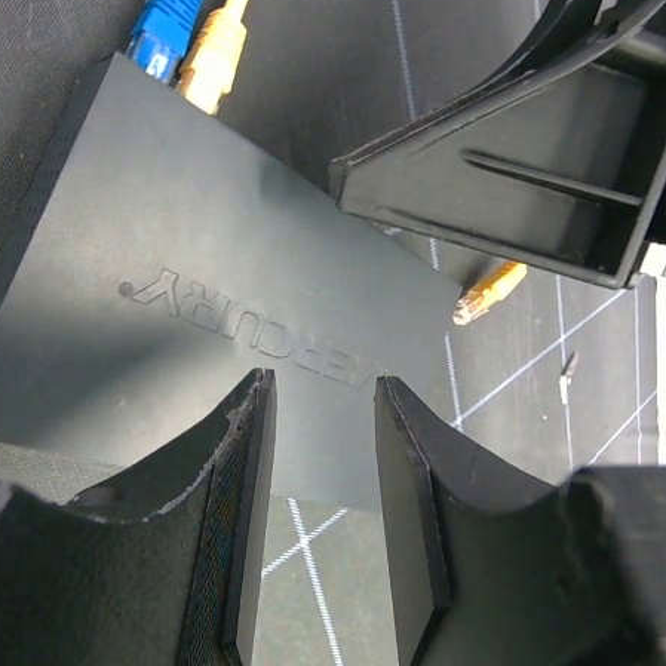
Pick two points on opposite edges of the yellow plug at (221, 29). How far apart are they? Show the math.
Actual size ≈ 1.2 cm
Edge pixels: (205, 25), (245, 36)
Size in the image = √((245 - 205)² + (36 - 25)²) = 41 px
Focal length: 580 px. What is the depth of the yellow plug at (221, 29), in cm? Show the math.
Distance from the camera = focal length · actual size / size in the image = 580 · 1.2 / 41 = 17.0 cm
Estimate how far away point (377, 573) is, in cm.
27.2
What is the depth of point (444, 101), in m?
0.26
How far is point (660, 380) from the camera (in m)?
0.48
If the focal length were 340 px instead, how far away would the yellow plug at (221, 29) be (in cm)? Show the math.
Distance from the camera = focal length · actual size / size in the image = 340 · 1.2 / 41 = 10.0 cm
